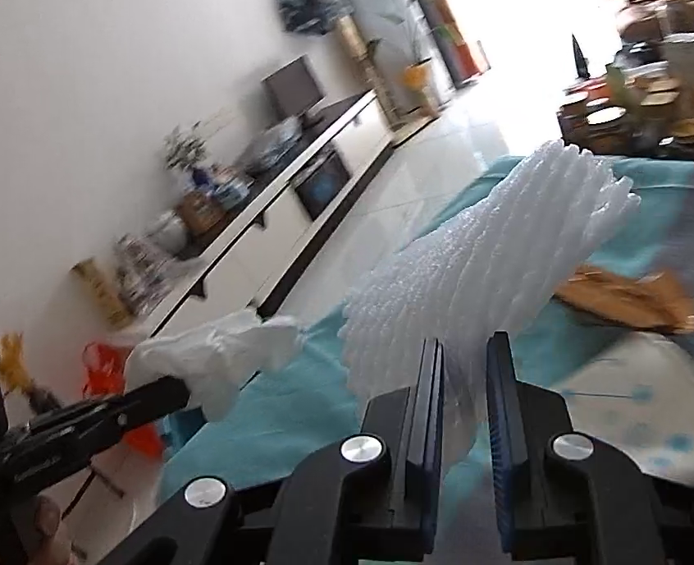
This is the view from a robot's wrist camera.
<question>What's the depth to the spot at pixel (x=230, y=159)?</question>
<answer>2514 millimeters</answer>
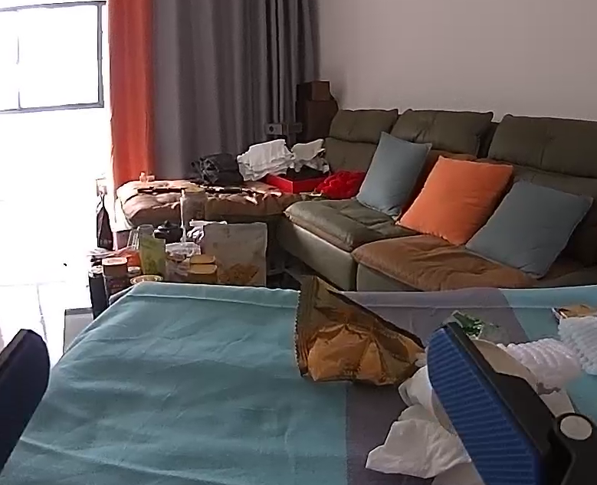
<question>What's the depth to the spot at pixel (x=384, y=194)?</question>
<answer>2390 millimeters</answer>
